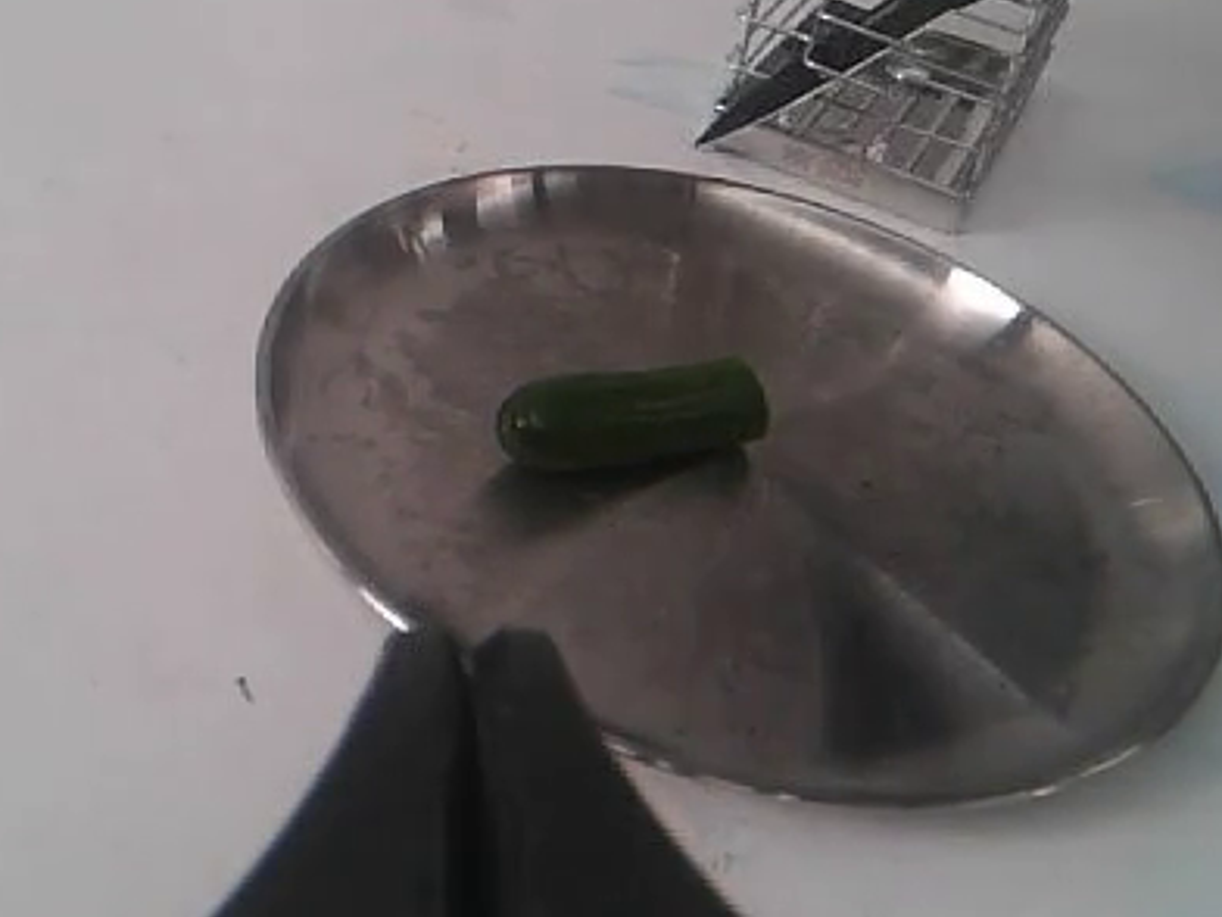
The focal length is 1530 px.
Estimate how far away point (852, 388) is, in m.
0.46
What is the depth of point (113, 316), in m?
0.43
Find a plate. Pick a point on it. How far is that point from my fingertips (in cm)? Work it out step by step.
Where the fingertips would meet: at (469, 741), depth ≈ 12.0 cm
Plate: at (946, 591), depth ≈ 38.9 cm
Ahead = object depth - fingertip depth = 38.9 - 12.0 = 26.9 cm
Right of the fingertips ≈ 12.4 cm
Down from the fingertips ≈ 3.4 cm
Straight-line distance = √(ahead² + right² + down²) = √(26.9² + 12.4² + 3.4²) = 29.8 cm
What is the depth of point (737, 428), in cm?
41.4
